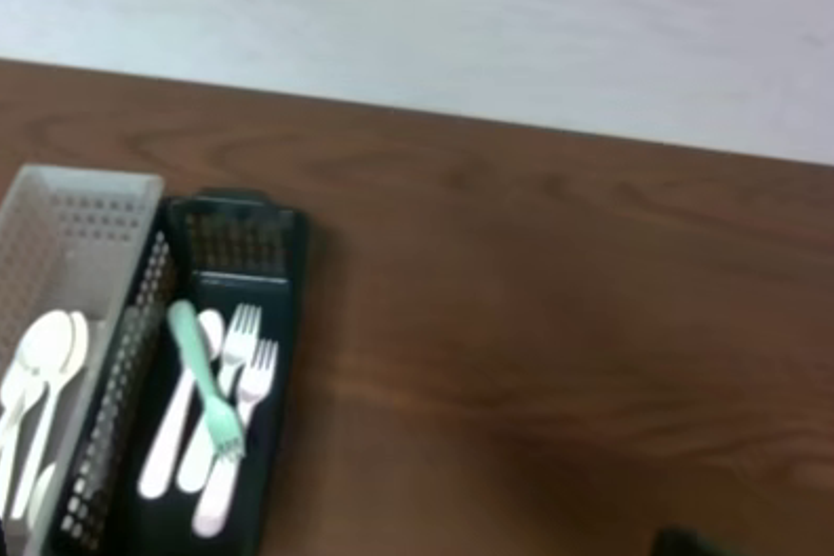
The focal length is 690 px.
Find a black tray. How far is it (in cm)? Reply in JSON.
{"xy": [226, 249], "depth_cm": 58.2}
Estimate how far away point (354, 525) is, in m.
0.495
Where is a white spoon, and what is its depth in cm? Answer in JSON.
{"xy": [57, 375], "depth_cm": 54.4}
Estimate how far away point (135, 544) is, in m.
0.486
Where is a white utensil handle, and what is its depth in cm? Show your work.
Location: (161, 462)
Edge pixels: (149, 499), (186, 371)
Span in the image = sqrt((186 - 149)^2 + (499 - 371)^2) = 133 px
Real span ≈ 10.2 cm
Depth = focal length * real span / span in the image = 690 * 10.2 / 133 = 52.9 cm
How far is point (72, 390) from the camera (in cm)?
54.6
